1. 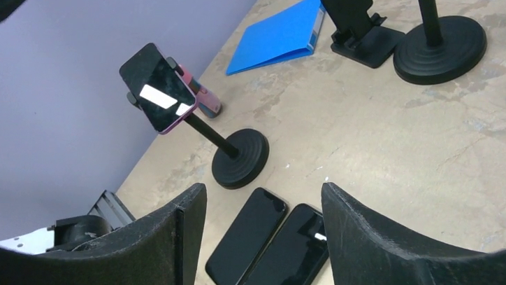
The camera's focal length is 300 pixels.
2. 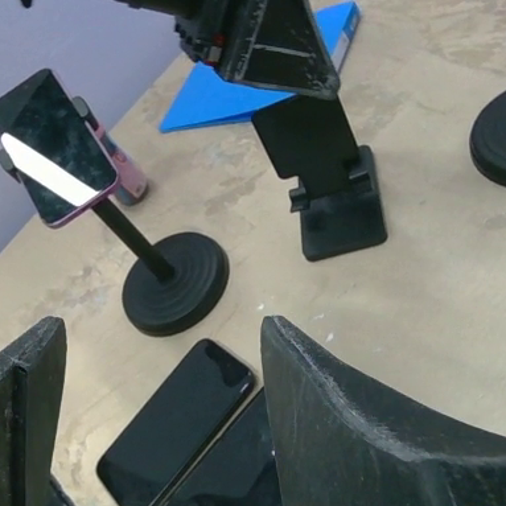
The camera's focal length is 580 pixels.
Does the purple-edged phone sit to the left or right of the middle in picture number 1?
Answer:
Left
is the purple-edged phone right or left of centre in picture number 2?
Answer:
Left
